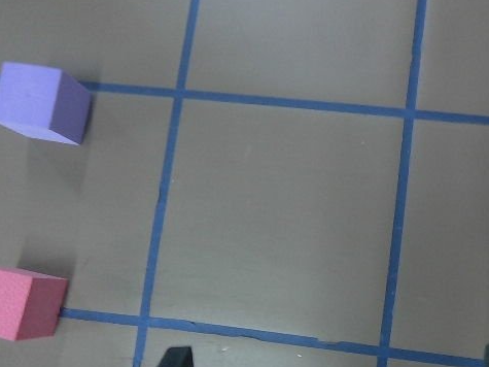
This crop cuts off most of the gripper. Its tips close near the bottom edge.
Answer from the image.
1. gripper to the pinkish-red block at 11,303: go left or go right? Reply in plain English.
Left, I think.
2. How far is the pinkish-red block at 11,303 in front of your fingers, counting only the gripper's forward direction? No need to be exact. Reply in plain English.
I'd say 26 cm.
